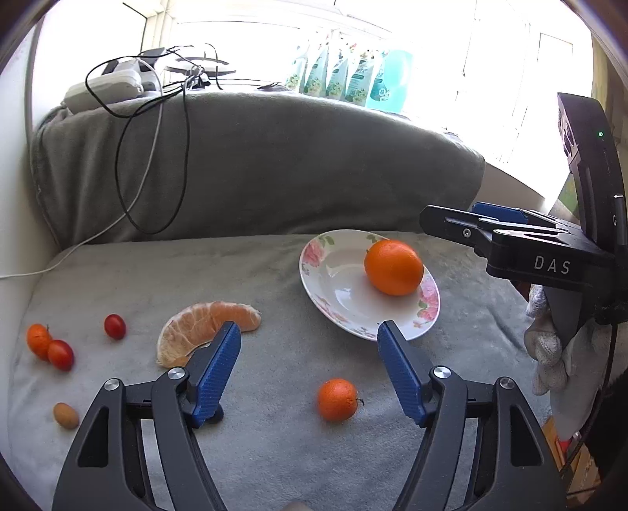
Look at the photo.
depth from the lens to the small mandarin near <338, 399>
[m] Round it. 0.16
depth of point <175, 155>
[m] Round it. 0.24
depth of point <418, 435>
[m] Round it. 0.16
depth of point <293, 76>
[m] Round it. 0.53
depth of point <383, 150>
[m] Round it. 0.33
